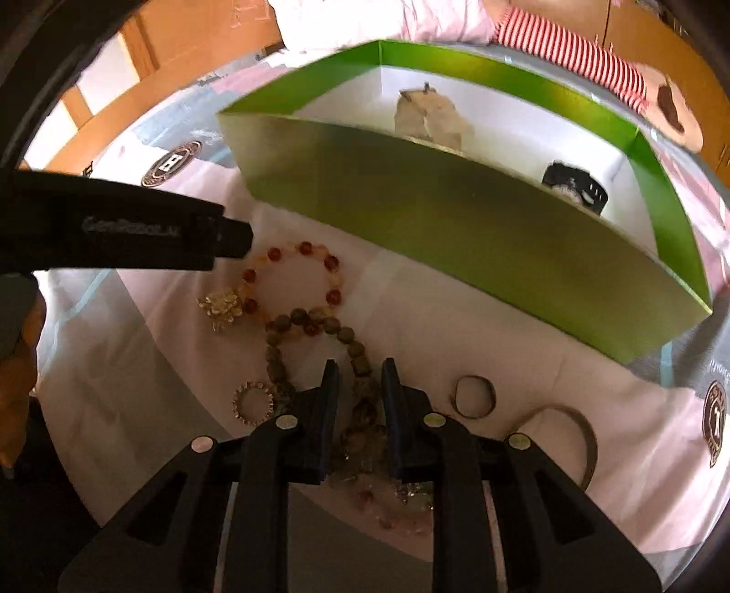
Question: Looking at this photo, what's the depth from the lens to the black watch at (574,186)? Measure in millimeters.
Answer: Maybe 129 millimeters.

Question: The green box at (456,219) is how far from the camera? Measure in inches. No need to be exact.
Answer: It's roughly 4 inches from the lens.

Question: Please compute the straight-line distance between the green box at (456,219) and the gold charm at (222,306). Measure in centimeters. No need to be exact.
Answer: That's roughly 12 centimeters.

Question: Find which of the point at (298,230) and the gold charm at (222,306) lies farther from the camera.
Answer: My answer is the point at (298,230).

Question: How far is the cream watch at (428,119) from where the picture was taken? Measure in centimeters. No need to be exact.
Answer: About 13 centimeters from the camera.

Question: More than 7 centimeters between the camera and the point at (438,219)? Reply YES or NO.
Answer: YES.

